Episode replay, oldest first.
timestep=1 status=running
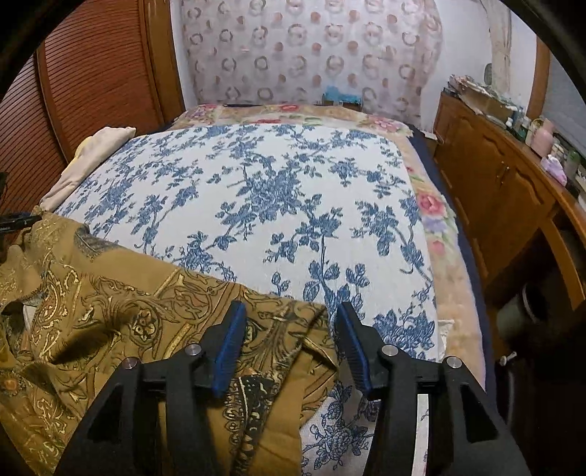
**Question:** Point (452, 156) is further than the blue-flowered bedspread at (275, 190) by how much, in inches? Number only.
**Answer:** 41.4

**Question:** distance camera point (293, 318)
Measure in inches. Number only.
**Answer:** 4.8

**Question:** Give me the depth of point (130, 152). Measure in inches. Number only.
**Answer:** 12.3

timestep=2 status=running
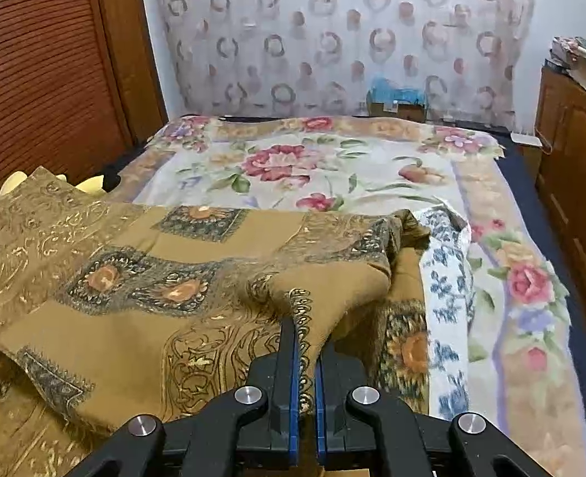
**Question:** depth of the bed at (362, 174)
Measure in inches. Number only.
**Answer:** 40.2

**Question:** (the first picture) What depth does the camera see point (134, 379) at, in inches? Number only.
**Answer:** 2.2

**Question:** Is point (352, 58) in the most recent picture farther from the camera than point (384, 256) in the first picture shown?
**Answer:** Yes.

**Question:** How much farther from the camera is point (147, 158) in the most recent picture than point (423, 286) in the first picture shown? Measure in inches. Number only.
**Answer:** 42.9

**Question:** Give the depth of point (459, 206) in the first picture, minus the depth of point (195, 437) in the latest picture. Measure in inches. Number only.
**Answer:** 44.1

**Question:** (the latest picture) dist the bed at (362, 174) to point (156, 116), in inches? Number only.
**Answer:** 63.0

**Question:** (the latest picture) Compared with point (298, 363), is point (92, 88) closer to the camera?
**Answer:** No.

